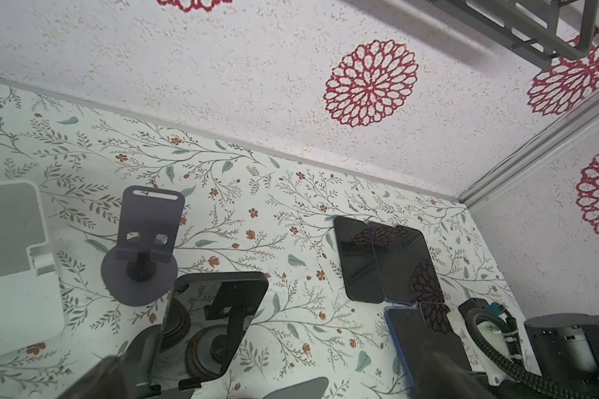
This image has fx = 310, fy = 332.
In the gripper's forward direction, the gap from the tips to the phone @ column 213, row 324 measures 11 centimeters.
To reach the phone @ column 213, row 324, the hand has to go left.
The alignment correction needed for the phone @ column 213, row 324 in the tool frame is 5 centimeters left and 10 centimeters down.
